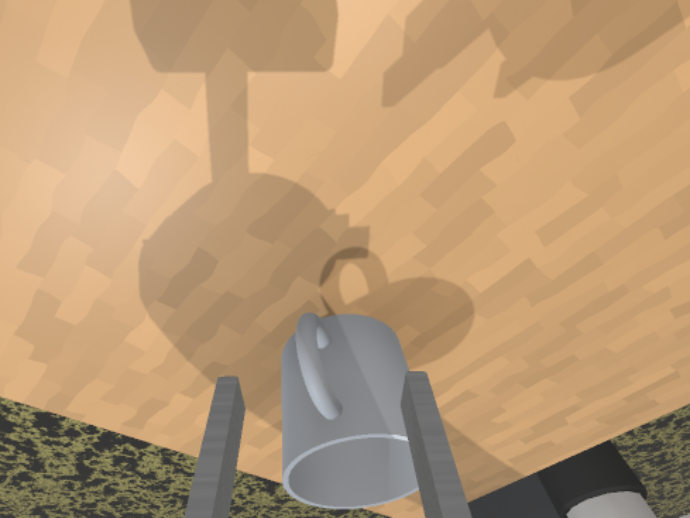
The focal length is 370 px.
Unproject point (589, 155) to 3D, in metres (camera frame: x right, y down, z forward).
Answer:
(0.114, -0.049, 0.189)

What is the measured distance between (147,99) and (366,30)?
0.293ft

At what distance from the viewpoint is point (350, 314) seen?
0.751 feet

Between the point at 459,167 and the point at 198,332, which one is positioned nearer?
the point at 459,167

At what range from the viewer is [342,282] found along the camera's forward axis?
21.4cm

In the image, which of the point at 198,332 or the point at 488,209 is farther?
the point at 198,332

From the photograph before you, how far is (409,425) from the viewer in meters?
0.084

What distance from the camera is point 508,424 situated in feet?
1.092

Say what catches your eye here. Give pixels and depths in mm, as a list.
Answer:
- mug [360,412]: 176 mm

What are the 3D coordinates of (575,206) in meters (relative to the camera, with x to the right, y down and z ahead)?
(0.118, -0.027, 0.206)

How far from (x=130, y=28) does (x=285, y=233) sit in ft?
0.339

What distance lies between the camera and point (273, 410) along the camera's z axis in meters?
0.278

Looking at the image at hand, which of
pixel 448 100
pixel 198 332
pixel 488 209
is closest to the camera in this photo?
pixel 448 100

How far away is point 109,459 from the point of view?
1.794 m

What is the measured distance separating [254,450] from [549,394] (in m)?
0.245

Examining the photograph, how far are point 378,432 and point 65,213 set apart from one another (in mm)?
177

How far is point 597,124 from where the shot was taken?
0.592 ft

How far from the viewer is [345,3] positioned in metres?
0.136
